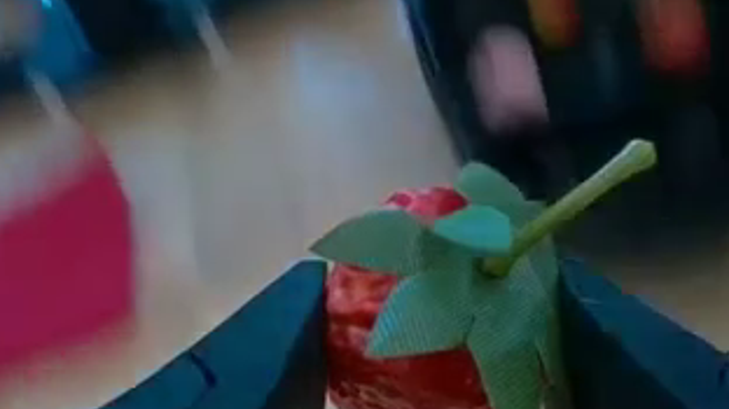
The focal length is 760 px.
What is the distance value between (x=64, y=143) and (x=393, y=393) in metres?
0.399

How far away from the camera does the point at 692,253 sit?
0.966ft

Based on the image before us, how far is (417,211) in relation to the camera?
0.340 ft

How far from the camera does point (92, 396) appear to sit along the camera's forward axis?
1.062 feet

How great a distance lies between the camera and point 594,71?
0.370 m

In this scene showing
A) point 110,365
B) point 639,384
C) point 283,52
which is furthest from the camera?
point 283,52

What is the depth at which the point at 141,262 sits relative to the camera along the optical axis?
36.7 cm

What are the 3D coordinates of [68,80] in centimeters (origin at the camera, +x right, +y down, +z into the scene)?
(-19.2, -8.1, 48.7)

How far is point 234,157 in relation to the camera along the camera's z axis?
0.401 meters

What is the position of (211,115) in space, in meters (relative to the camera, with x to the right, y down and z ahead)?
(-0.087, -0.051, 0.430)

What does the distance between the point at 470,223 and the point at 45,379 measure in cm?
29.5

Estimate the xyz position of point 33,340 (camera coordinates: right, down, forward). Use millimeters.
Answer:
(-146, 60, 337)

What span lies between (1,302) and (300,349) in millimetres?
321

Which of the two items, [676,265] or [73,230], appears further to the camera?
[73,230]

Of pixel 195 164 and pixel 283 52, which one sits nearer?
pixel 195 164

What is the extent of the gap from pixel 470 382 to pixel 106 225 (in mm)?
310

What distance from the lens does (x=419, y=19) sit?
0.361 meters

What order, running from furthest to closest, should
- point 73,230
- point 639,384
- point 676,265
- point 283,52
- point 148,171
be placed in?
point 283,52 > point 148,171 > point 73,230 > point 676,265 > point 639,384

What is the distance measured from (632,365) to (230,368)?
3.8 cm

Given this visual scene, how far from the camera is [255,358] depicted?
74mm

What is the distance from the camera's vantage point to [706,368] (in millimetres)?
72

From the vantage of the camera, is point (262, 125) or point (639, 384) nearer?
point (639, 384)

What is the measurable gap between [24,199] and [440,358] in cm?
36.7
